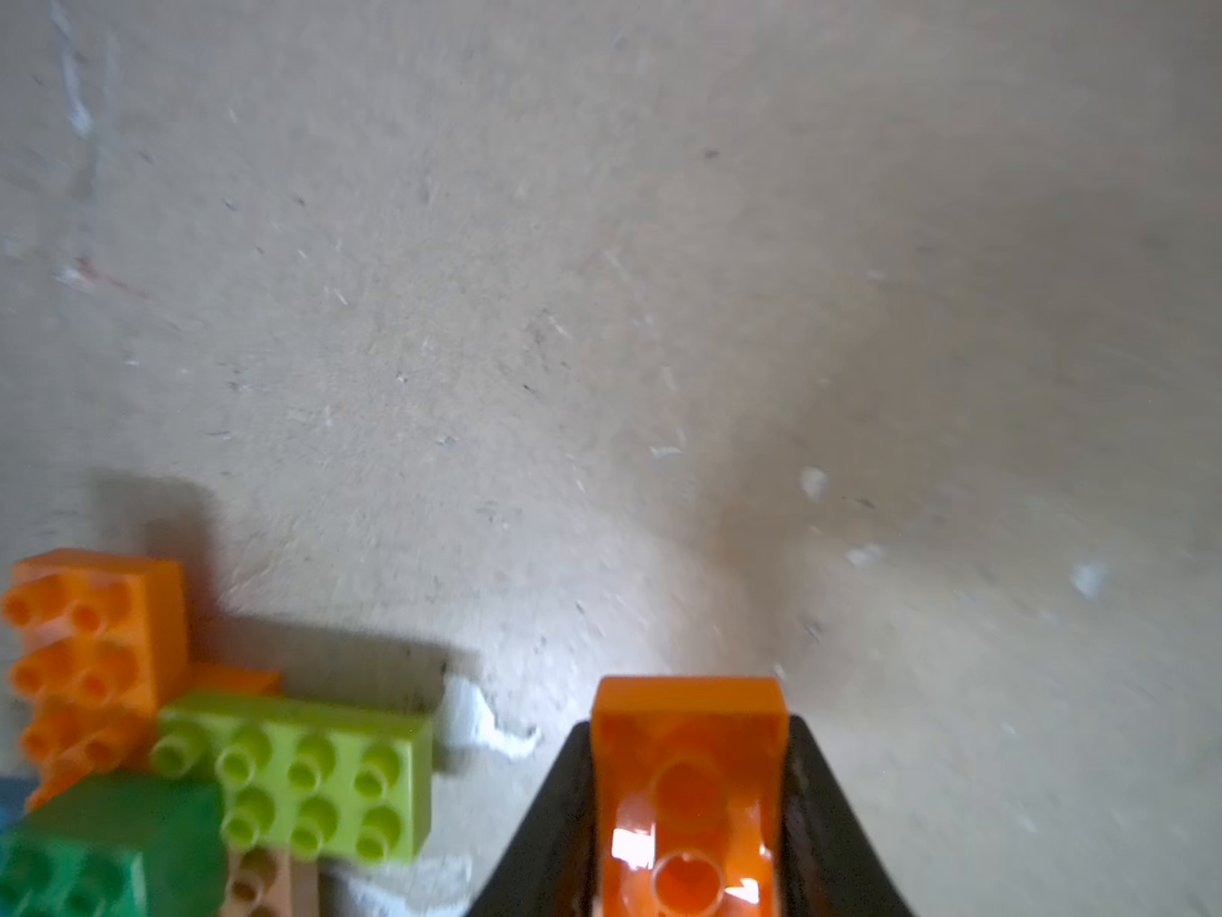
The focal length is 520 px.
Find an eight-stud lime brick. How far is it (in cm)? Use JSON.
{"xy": [323, 775], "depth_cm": 12.3}
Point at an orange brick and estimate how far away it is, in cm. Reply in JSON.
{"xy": [690, 740], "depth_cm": 8.2}
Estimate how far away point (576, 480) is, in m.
0.131
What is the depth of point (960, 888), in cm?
14.4
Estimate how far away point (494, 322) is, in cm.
12.6
